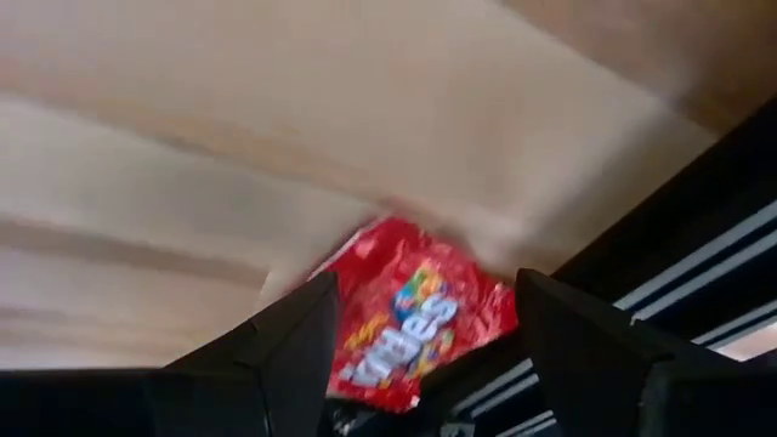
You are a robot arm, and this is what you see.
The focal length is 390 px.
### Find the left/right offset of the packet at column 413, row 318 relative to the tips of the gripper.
Left: 0.005 meters.

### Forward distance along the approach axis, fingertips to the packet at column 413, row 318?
Roughly 0.005 meters.

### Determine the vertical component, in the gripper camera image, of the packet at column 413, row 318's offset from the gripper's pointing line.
Down: 0.015 meters.

